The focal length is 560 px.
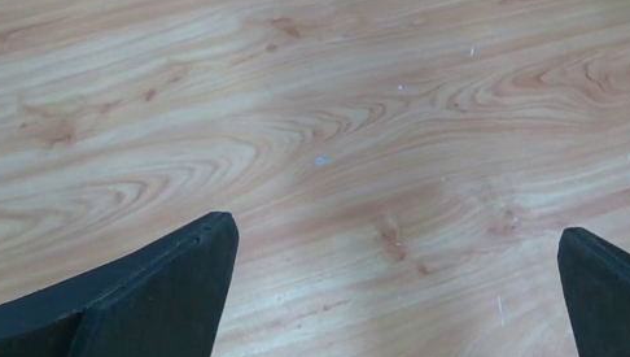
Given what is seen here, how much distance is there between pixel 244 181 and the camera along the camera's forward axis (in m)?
0.43

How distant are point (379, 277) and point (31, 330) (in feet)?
1.15

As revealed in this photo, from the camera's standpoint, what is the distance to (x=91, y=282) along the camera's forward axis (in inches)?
4.04

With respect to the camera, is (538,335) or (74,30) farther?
(74,30)

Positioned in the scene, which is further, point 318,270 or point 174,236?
point 318,270

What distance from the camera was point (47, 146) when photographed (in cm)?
43.8

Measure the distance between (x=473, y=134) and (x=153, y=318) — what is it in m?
0.35

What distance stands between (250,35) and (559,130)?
0.823ft

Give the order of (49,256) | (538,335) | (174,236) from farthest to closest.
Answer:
(49,256) → (538,335) → (174,236)

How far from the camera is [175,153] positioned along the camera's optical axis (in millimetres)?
432

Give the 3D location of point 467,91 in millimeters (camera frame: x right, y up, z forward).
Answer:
(119, 68, 424)

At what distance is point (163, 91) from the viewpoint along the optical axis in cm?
43.6

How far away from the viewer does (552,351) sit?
1.322ft

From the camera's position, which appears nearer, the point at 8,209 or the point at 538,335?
the point at 538,335

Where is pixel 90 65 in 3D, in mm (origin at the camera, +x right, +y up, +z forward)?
(-165, 84, 441)

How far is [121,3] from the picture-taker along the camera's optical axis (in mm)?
444

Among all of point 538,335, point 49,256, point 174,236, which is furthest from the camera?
point 49,256

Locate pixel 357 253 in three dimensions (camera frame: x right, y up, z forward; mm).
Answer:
(33, -56, 418)

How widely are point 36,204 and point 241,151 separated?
0.491 ft

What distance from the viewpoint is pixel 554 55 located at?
1.385ft

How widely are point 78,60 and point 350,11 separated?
20.7cm

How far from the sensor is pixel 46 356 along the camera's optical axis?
0.08 metres

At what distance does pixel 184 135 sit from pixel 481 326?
0.26 meters
